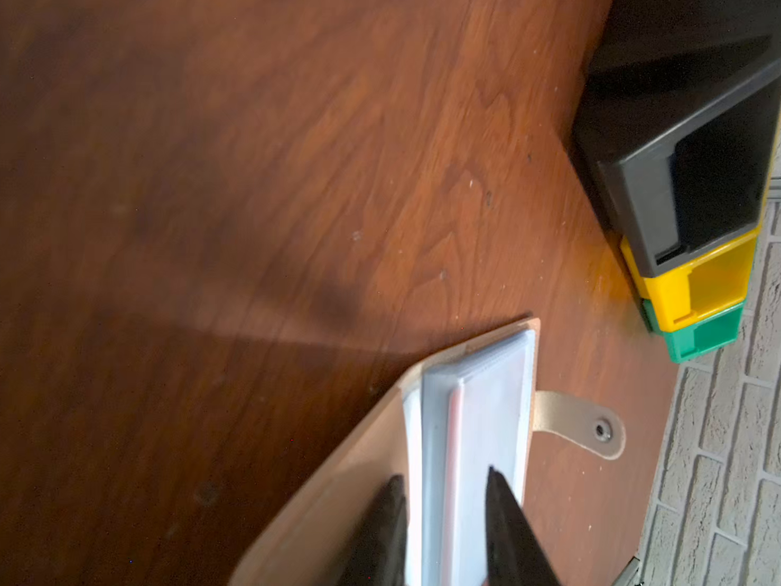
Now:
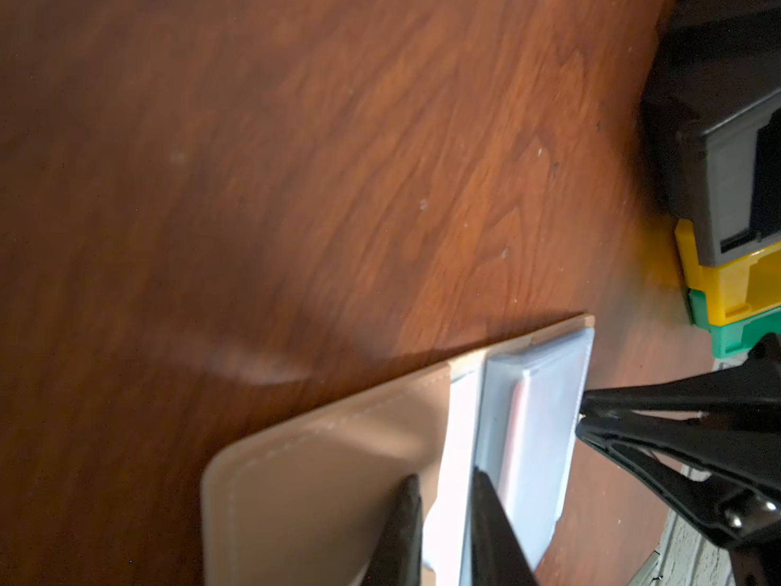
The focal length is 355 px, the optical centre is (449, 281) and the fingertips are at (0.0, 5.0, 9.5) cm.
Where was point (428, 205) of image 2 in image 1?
[361, 237]
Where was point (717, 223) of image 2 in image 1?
[648, 239]
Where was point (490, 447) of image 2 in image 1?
[433, 454]
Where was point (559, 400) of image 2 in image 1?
[499, 403]
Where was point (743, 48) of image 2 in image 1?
[652, 88]
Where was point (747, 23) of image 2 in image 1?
[653, 67]
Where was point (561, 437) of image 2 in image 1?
[507, 438]
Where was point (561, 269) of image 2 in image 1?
[503, 286]
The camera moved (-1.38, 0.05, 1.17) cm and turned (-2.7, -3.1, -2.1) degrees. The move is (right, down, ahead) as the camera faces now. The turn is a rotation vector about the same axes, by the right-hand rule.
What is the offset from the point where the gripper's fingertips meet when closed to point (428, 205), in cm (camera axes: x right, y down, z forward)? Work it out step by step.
Match in image 1: (361, 237)
Lens distortion: small
Corrected for the turn = (361, 237) rotated by (2.7, 3.1, 2.1) degrees = (383, 218)
Shift in x = 383 - 428 = -45 px
Pixels from centre = 383 - 449 = -66 px
Depth = (focal length * move right - pixels from centre * move ahead) / shift = (355 * (-1.38) - (-66) * 1.17) / (-45) = (-489.9 - (-77.22)) / (-45) = -412.68 / (-45) = 9.2 cm
Right of the camera: about -0.6 cm
Down from the camera: about -1.8 cm
Offset = (right, down, depth) - fingertips = (-0.6, -1.8, 9.2) - (0.0, 5.0, 9.5) = (-0.6, -6.8, -0.3) cm
Would the fingertips close on that exact spot? no
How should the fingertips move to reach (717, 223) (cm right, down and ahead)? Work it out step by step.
Match in image 1: (648, 239)
Lens distortion: small
Corrected for the turn = (648, 239) rotated by (2.7, 3.1, 2.1) degrees = (677, 228)
Shift in x = 677 - 717 = -40 px
Pixels from centre = 677 - 449 = 228 px
Depth = (focal length * move right - pixels from centre * move ahead) / shift = (355 * (-1.38) - 228 * 1.17) / (-40) = (-489.9 - 266.76) / (-40) = -756.66 / (-40) = 18.9 cm
Right of the camera: about 14.3 cm
Down from the camera: about -2.9 cm
Offset = (right, down, depth) - fingertips = (14.3, -2.9, 18.9) - (0.0, 5.0, 9.5) = (14.3, -7.9, 9.4) cm
Would the fingertips close on that exact spot? no
